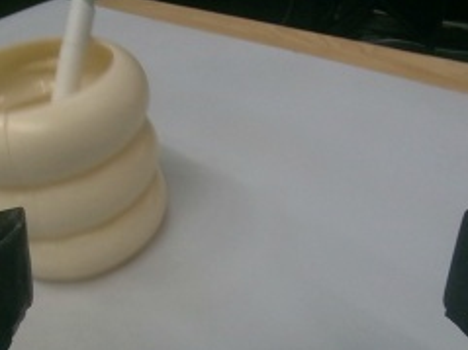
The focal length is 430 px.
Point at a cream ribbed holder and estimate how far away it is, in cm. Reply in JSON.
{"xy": [57, 157], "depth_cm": 17.1}
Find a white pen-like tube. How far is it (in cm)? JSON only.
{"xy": [83, 28], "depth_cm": 21.7}
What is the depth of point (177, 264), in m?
0.23
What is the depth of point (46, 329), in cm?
20.6
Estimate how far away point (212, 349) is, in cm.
19.1
